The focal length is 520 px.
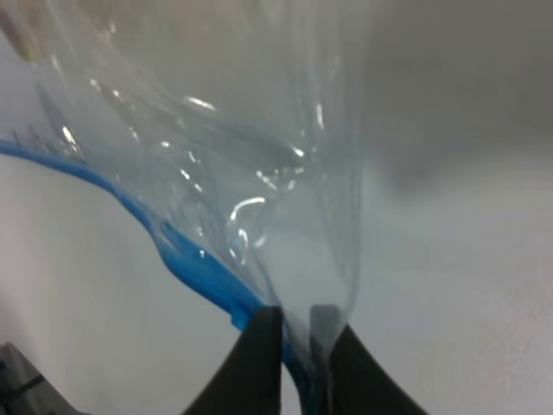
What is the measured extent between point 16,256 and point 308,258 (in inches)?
13.00

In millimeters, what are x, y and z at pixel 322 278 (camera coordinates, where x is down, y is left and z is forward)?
(24, -17, 182)

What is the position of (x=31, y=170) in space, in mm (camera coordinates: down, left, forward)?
(-25, 150, 325)

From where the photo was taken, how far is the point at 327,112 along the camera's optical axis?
0.493 feet

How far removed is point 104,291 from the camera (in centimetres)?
32.9

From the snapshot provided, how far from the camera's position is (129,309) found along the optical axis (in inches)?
12.35

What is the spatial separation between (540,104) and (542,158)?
12 mm

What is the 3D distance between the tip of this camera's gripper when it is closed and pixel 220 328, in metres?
0.14

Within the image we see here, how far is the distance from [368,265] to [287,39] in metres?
0.07

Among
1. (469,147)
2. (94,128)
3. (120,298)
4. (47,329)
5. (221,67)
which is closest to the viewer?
(469,147)

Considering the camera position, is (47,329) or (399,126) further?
(47,329)

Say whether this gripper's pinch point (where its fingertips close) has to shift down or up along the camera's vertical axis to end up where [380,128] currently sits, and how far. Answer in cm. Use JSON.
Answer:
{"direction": "up", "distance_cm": 5.3}

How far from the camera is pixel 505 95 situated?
118 millimetres

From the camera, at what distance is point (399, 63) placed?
13.2 centimetres

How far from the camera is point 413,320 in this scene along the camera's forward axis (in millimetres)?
106

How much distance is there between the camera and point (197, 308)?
25.6cm

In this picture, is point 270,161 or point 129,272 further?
point 129,272

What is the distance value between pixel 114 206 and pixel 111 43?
0.09m

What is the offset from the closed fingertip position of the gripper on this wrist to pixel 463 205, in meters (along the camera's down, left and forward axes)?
(-0.032, -0.044, 0.016)

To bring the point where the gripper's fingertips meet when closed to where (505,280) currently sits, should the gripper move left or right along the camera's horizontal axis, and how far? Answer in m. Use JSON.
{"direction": "right", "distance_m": 0.055}

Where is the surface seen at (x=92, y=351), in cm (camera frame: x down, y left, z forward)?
(10.5, 13.6, 39.2)

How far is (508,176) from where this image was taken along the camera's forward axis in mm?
125

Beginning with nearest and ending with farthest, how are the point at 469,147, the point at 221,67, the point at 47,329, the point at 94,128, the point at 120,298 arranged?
the point at 469,147
the point at 221,67
the point at 94,128
the point at 120,298
the point at 47,329

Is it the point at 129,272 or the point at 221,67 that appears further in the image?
the point at 129,272

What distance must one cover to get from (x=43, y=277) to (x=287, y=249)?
28.4cm

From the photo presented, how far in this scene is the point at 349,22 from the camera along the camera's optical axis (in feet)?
0.45
